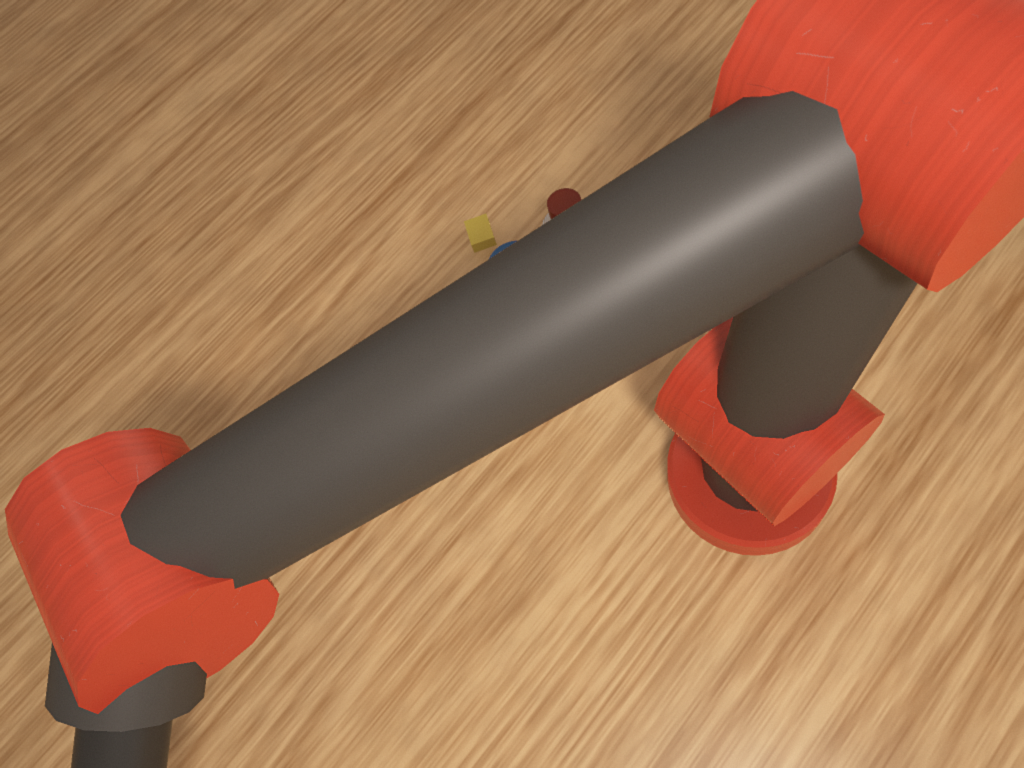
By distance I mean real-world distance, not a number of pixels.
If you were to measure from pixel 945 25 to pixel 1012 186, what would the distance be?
0.190 ft

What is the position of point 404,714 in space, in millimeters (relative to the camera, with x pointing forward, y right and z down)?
(581, -85, 263)

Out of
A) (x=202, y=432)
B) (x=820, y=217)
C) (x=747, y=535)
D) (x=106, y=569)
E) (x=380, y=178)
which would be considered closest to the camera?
(x=820, y=217)

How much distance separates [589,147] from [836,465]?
18.33 inches

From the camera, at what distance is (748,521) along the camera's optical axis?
0.559 meters

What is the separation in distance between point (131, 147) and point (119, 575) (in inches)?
31.48

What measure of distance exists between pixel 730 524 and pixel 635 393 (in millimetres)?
152

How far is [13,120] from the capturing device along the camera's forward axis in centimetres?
102.7

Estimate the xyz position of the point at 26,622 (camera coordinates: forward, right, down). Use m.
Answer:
(0.683, -0.454, 0.223)

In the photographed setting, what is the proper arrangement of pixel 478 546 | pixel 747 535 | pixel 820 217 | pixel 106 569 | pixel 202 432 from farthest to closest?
pixel 202 432
pixel 478 546
pixel 747 535
pixel 106 569
pixel 820 217

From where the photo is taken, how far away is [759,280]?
0.922 feet

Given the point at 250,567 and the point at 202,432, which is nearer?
the point at 250,567

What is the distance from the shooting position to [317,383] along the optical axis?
0.325 meters

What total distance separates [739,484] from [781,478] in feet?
0.114

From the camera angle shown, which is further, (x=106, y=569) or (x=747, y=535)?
(x=747, y=535)

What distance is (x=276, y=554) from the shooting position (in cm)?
34.1

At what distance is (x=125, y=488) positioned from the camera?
0.360 metres

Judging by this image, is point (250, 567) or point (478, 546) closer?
point (250, 567)

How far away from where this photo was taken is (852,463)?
59.6cm

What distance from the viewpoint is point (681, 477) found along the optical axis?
1.916 feet

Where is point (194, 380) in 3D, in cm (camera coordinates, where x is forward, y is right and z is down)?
(76.7, -33.3, -0.4)

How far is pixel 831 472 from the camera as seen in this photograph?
0.482 metres

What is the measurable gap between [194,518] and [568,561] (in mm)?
347
